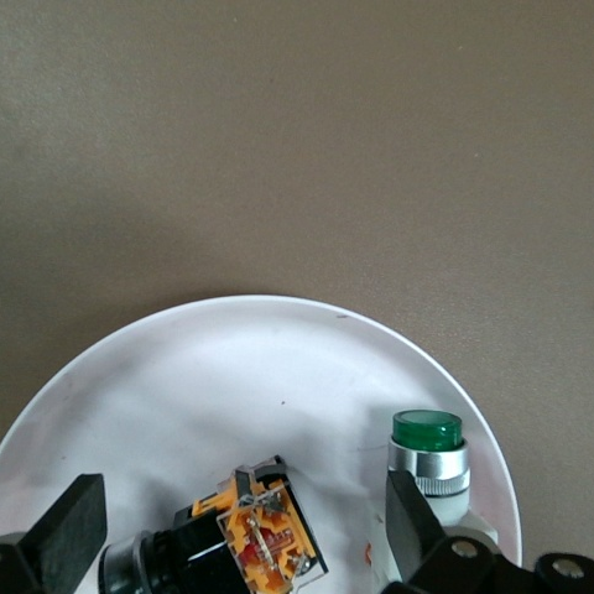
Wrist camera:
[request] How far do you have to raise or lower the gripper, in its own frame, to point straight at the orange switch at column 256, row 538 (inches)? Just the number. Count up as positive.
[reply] -0.3
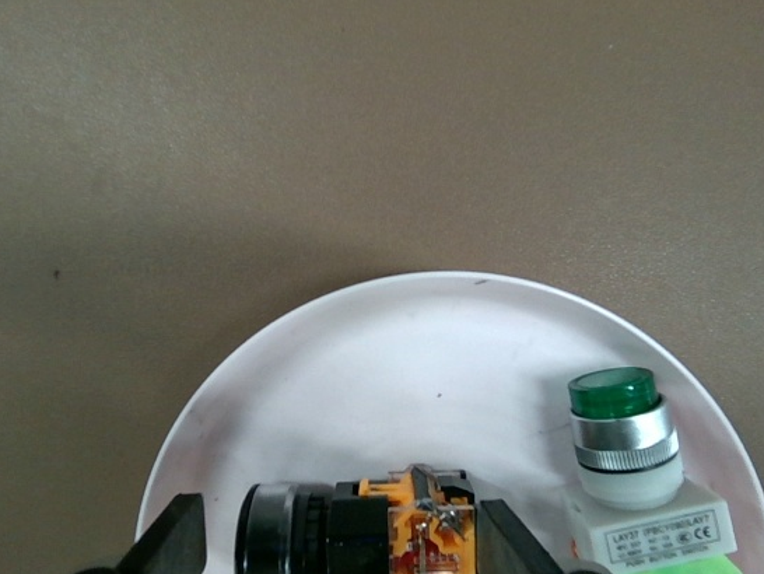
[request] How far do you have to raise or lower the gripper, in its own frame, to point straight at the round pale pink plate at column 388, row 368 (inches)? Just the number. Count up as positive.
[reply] +1.6
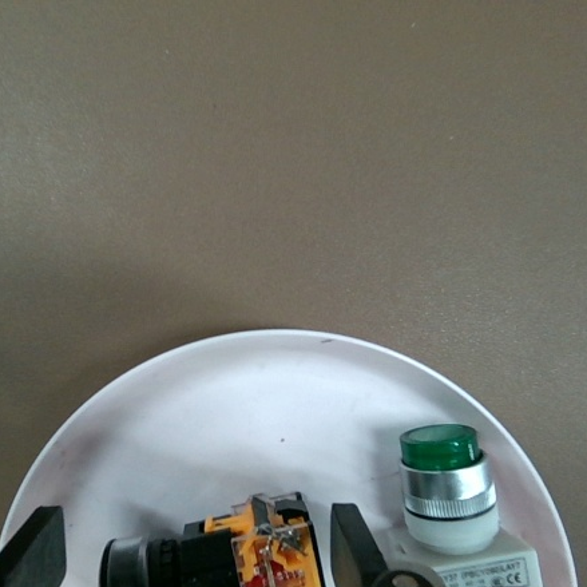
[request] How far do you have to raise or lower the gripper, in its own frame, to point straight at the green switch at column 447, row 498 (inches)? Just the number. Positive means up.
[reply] +0.5
